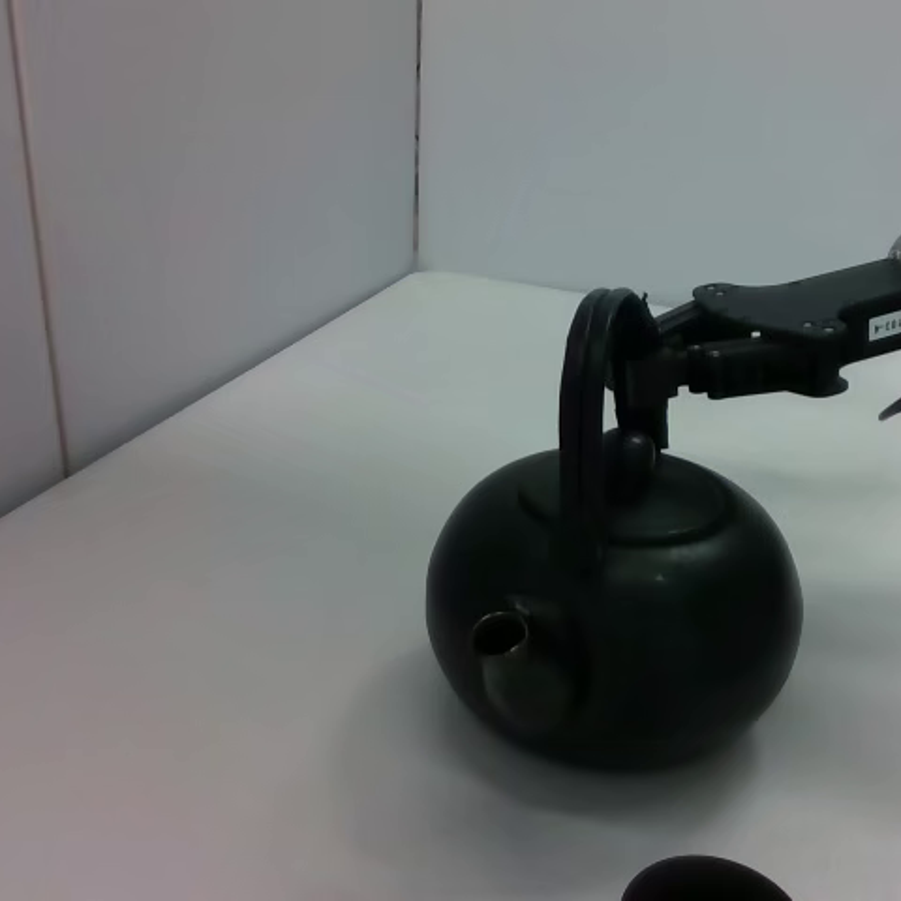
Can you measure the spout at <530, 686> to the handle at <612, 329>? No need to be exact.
120 mm

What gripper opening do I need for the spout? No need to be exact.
23 mm

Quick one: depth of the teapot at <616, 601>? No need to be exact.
358 mm

